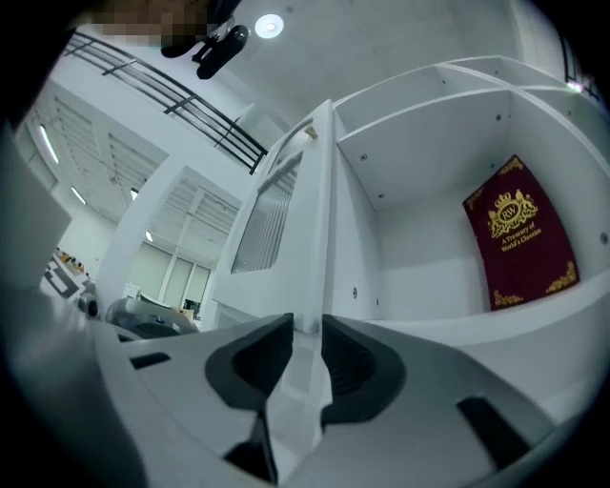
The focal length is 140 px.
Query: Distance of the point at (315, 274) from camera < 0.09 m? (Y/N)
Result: N
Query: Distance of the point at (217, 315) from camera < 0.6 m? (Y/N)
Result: Y
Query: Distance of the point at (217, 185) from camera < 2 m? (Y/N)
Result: Y
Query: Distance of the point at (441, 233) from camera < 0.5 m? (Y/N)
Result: Y
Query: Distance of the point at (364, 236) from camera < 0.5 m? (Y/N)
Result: Y
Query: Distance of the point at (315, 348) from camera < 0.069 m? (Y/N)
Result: N
